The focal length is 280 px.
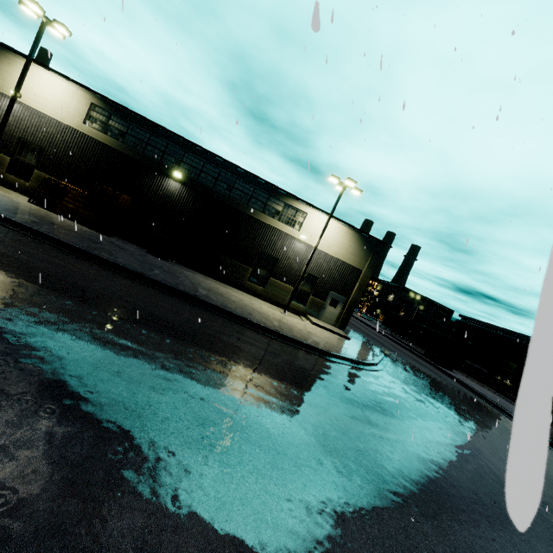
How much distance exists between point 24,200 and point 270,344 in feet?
56.8

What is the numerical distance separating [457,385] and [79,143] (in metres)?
35.6

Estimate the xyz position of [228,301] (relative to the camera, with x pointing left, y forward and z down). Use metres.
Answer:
(2.47, 14.23, 1.27)

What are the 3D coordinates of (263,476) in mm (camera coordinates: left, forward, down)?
(198, 4367, 3159)

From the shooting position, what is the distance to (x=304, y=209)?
2064 cm

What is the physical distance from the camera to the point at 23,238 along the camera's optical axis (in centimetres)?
999

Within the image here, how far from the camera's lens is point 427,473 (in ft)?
22.9

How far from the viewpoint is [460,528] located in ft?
17.9

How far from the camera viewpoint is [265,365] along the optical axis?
8922mm

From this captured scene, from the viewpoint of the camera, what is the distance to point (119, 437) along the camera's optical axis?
151 inches

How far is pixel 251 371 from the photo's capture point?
7953 mm

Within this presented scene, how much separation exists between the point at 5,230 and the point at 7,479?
35.4 ft

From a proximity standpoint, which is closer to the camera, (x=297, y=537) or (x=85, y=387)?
(x=297, y=537)

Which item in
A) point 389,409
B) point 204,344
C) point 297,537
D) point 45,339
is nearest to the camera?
point 297,537

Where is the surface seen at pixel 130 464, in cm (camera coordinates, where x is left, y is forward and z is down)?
(186, 352, 239)

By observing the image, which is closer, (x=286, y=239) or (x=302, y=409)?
(x=302, y=409)

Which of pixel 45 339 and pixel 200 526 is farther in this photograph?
pixel 45 339

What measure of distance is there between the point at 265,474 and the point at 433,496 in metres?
4.33

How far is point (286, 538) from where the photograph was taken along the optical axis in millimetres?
3541

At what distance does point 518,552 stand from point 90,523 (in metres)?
7.88

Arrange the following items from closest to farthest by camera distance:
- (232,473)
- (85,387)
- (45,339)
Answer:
(232,473) < (85,387) < (45,339)

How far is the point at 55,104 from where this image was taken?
17703 mm

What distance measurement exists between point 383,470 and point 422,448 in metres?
3.17
